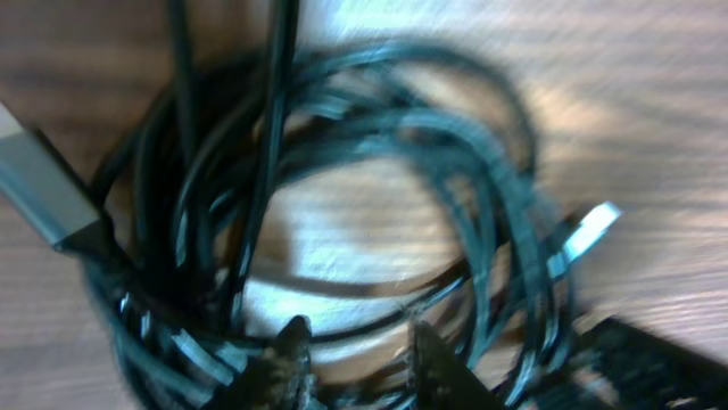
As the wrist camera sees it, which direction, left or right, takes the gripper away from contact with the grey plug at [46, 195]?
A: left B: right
B: right

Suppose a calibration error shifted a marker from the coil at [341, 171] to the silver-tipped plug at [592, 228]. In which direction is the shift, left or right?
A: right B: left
A: right

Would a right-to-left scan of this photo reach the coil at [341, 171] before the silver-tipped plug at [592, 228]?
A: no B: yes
A: no

